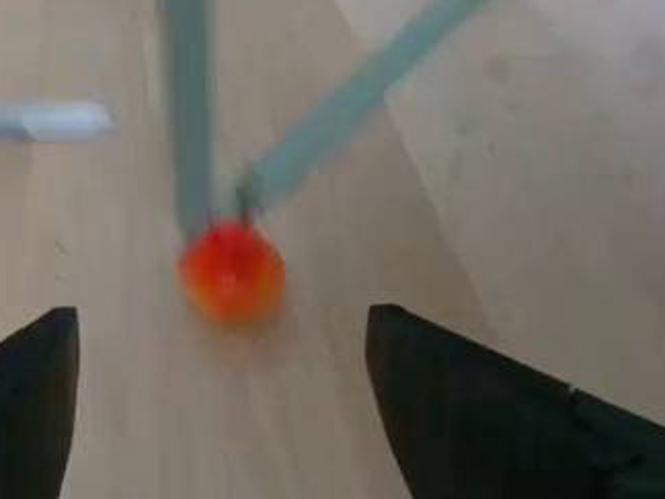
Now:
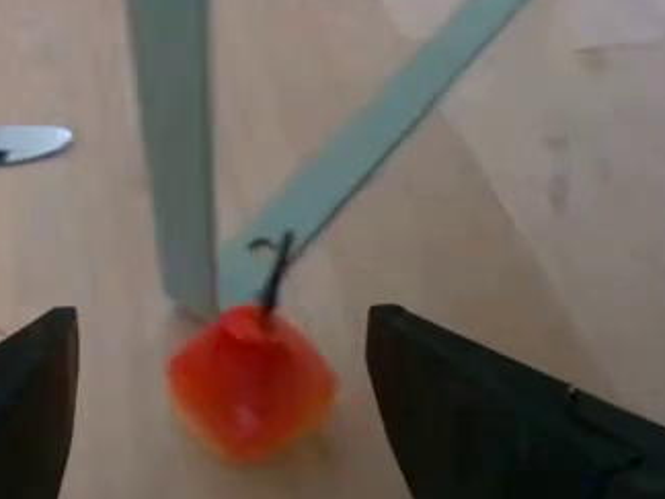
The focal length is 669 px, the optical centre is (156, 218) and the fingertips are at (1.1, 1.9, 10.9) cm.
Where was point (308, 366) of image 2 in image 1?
[270, 257]
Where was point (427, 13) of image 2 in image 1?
[381, 29]
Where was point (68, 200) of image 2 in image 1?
[108, 162]
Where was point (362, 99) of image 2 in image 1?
[325, 93]
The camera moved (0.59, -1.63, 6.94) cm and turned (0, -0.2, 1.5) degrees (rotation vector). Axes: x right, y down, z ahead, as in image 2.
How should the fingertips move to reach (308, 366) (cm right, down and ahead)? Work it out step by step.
In image 1: (270, 257)
Lens distortion: small
With the camera's turn undone = (270, 257) rotated by (0, 0.2, -1.5) degrees = (273, 254)
Parallax in y = 254 − 366 = -112 px
Pixels from centre = 254 − 218 = 36 px
Depth = (focal length × move down − pixels from centre × move ahead) ÷ parallax = (669 × (-1.63) − 36 × 6.94) ÷ (-112) = (-1090.47 − 249.84) ÷ (-112) = -1340.31 ÷ (-112) = 12.0 cm
Right of the camera = (x − centre x) × depth ÷ focal length = (308 − 156) × 12.0 ÷ 669 = 2.7 cm
Down from the camera = (y − centre y) × depth ÷ focal length = (366 − 218) × 12.0 ÷ 669 = 2.7 cm
Offset = (right, down, depth) − fingertips = (2.7, 2.7, 12.0) − (1.1, 1.9, 10.9) = (1.6, 0.8, 1.1) cm
Would the fingertips close on that exact spot? maybe
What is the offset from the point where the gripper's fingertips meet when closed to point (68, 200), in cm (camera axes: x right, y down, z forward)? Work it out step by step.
In image 1: (108, 162)
Lens distortion: small
With the camera's turn undone = (108, 162) rotated by (0, 0.2, -1.5) degrees = (109, 163)
Parallax in x = 109 − 68 = 41 px
Pixels from centre = 109 − 156 = -47 px
Depth = (focal length × move right − pixels from centre × move ahead) ÷ parallax = (669 × 0.59 − (-47) × 6.94) ÷ 41 = (394.71 − (-326.18)) ÷ 41 = 720.89 ÷ 41 = 17.6 cm
Right of the camera = (x − centre x) × depth ÷ focal length = (68 − 156) × 17.6 ÷ 669 = -2.3 cm
Down from the camera = (y − centre y) × depth ÷ focal length = (200 − 218) × 17.6 ÷ 669 = -0.5 cm
Offset = (right, down, depth) − fingertips = (-2.3, -0.5, 17.6) − (1.1, 1.9, 10.9) = (-3.4, -2.4, 6.7) cm
Would the fingertips close on that exact spot? no
